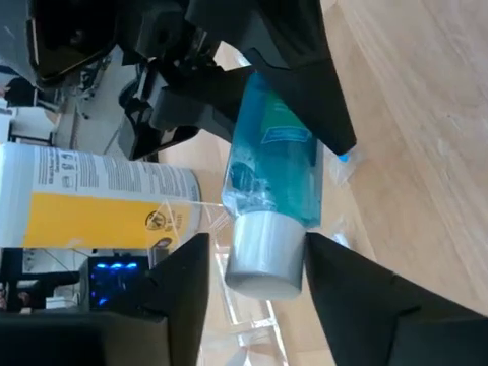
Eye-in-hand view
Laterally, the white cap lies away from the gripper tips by 0.2 cm right.
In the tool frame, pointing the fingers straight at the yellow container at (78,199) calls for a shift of 15.5 cm left and 6.7 cm down.
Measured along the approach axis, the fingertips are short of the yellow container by 20.2 cm.
